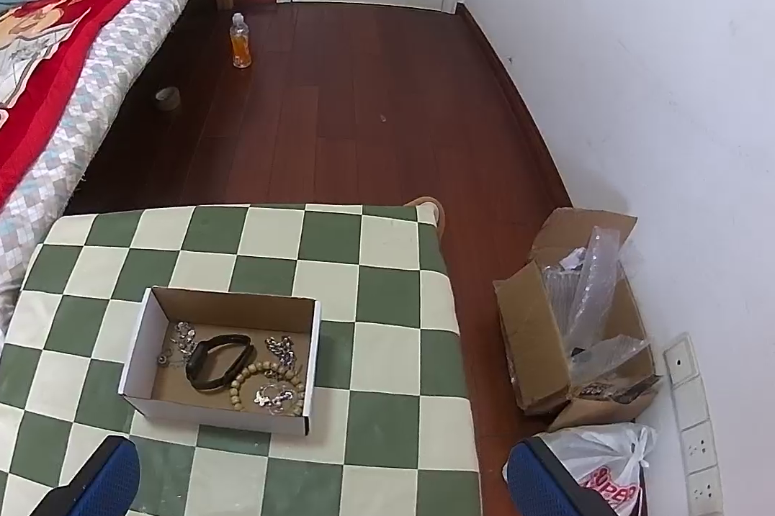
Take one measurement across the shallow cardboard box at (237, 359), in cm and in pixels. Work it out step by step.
Physical size ≈ 18.5 cm
Edges: (130, 348), (314, 368)
Size in the image = √((314 - 130)² + (368 - 348)²) = 185 px
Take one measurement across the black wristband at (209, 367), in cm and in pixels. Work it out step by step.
Physical size ≈ 7.4 cm
Edges: (193, 386), (240, 334)
Size in the image = √((240 - 193)² + (386 - 334)²) = 70 px
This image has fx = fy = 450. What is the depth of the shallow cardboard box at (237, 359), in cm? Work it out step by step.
Distance = focal length × physical size / size in the image = 450 × 18.5 / 185 = 45.0 cm
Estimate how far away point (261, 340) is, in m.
0.47
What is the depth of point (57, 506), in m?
0.07
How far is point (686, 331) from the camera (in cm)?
62.8
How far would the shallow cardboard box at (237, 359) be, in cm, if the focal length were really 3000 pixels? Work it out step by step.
Distance = focal length × physical size / size in the image = 3000 × 18.5 / 185 = 300.0 cm
